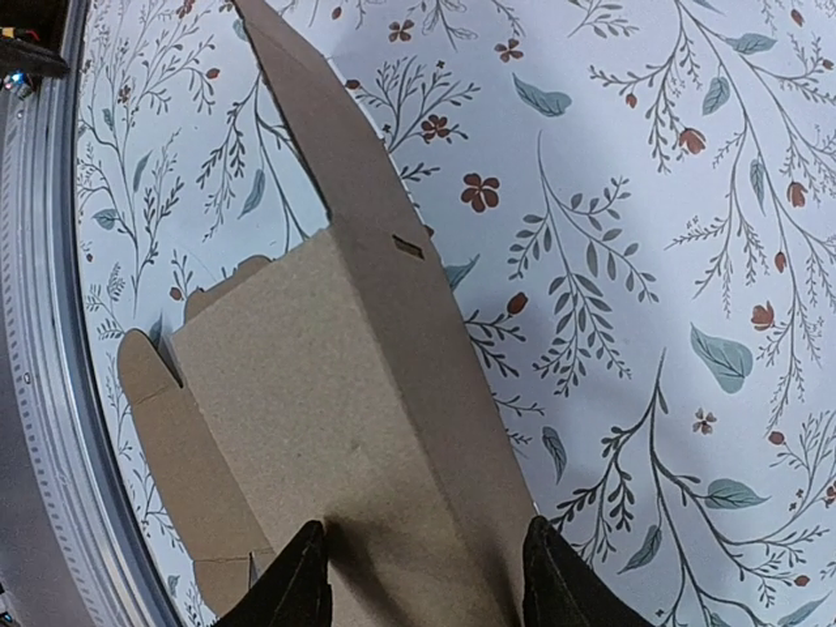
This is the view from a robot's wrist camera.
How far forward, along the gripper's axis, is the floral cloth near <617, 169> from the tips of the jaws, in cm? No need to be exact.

Around 11 cm

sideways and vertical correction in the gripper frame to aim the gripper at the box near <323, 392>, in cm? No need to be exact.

Left: 2 cm, up: 4 cm

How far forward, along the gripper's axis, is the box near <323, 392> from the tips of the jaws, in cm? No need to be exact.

Around 1 cm

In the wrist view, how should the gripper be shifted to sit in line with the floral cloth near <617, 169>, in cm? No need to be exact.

Right: 8 cm, up: 7 cm

